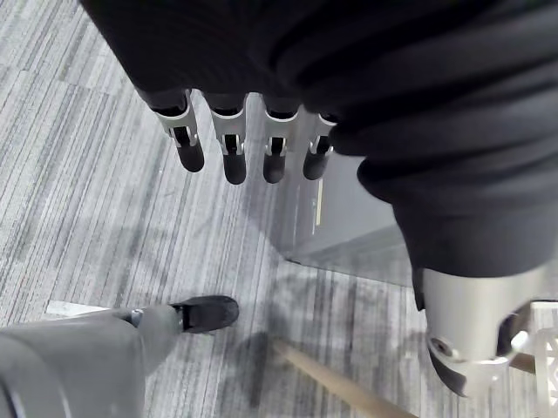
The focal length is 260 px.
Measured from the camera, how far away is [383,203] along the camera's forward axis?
1.165 feet

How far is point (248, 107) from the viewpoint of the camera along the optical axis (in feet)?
2.149

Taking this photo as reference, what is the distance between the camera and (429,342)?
79mm

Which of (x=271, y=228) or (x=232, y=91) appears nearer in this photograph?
(x=232, y=91)

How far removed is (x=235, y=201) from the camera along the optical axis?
0.598 meters

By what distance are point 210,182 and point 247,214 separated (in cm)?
11.0

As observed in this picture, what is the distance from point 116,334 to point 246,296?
13.80 inches

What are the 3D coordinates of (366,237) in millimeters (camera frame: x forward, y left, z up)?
(385, -117, -29)

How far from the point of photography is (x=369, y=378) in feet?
1.920

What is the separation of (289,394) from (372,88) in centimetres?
62.3

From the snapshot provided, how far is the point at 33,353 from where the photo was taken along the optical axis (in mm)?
147

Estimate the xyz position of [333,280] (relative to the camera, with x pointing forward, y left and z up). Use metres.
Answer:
(0.616, -0.110, -0.149)

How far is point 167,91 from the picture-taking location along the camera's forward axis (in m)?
0.093

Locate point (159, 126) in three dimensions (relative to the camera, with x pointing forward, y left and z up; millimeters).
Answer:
(599, 287, 206)

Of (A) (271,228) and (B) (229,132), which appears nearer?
(B) (229,132)

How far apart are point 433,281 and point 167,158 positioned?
24.43 inches

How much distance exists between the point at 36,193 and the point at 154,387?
17.45 inches

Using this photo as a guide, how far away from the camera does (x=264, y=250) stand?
23.21 inches

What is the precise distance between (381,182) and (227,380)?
0.581 meters

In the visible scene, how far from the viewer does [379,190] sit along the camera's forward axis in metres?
0.062

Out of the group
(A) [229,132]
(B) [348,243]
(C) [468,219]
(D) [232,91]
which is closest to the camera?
(C) [468,219]

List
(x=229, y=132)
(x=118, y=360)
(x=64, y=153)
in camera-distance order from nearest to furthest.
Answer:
(x=229, y=132) < (x=118, y=360) < (x=64, y=153)

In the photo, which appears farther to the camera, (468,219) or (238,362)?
(238,362)
